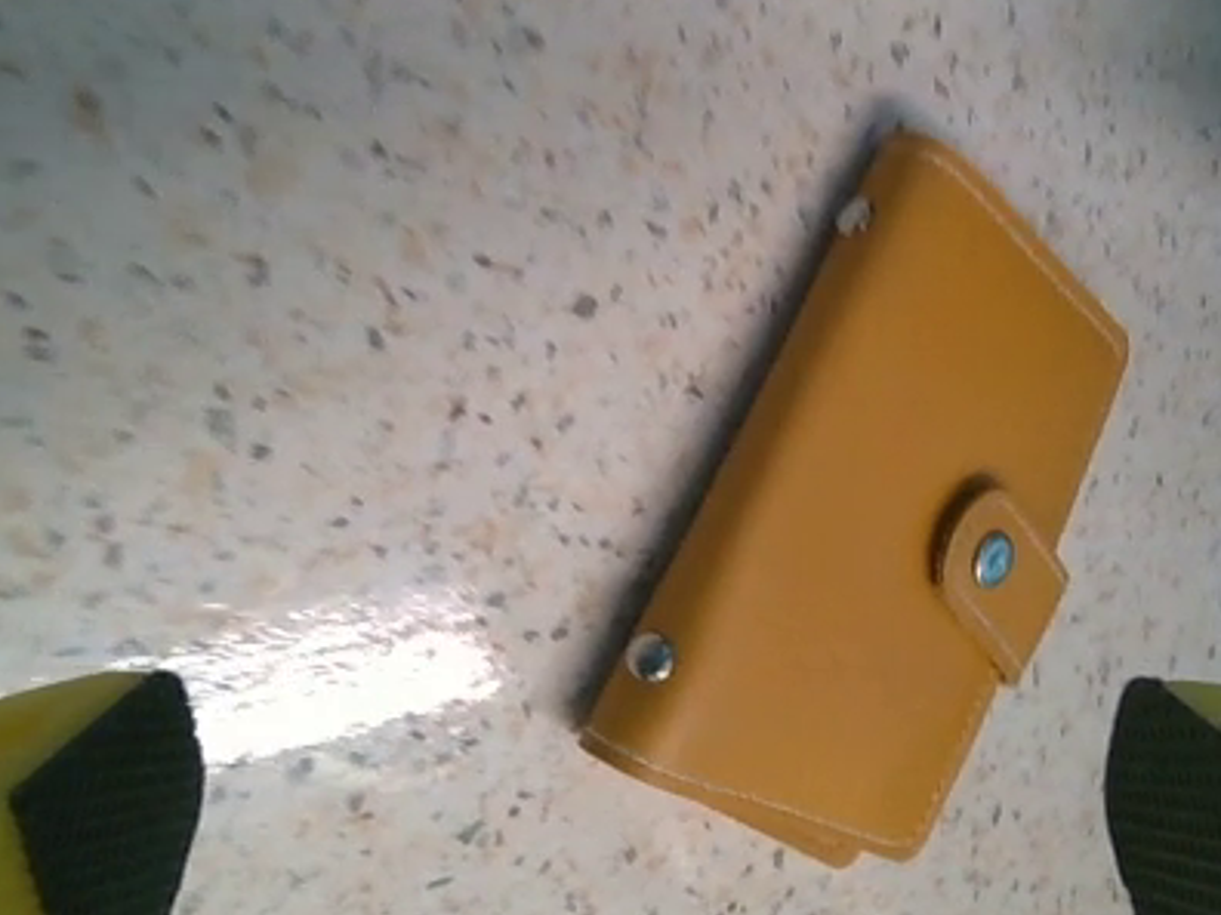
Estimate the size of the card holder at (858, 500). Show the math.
Physical size ≈ 10.5 cm
Edges: (740, 820), (1035, 237)
Apparent size = sqrt((1035 - 740)^2 + (820 - 237)^2) = 653 px
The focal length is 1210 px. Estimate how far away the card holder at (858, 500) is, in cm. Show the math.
Depth = focal length * physical size / apparent size = 1210 * 10.5 / 653 = 19.5 cm
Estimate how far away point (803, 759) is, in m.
0.19
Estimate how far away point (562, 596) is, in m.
0.17
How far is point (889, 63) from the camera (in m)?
0.19
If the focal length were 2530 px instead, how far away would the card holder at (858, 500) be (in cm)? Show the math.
Depth = focal length * physical size / apparent size = 2530 * 10.5 / 653 = 40.7 cm
